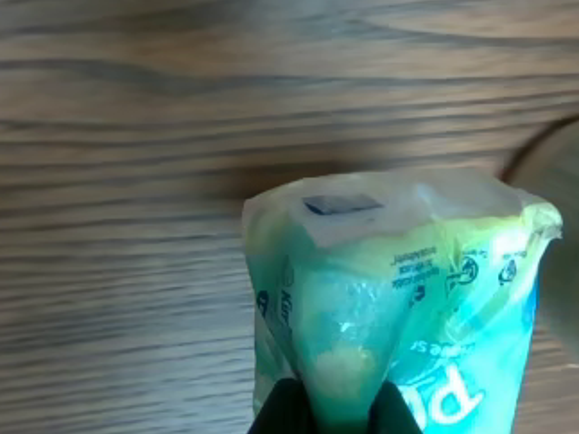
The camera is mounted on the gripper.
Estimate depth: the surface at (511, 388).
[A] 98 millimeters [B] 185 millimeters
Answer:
[A] 98 millimeters
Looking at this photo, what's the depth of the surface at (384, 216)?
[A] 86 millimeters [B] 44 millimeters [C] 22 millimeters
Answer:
[A] 86 millimeters
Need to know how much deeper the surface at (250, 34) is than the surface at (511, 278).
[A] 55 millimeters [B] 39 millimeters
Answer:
[A] 55 millimeters
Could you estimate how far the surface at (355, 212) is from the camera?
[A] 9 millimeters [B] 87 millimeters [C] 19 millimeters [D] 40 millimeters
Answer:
[B] 87 millimeters
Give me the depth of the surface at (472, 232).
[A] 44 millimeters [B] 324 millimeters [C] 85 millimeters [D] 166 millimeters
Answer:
[C] 85 millimeters
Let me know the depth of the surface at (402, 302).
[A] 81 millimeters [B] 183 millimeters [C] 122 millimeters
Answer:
[A] 81 millimeters
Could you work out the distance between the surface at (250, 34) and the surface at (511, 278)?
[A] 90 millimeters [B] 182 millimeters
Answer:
[A] 90 millimeters
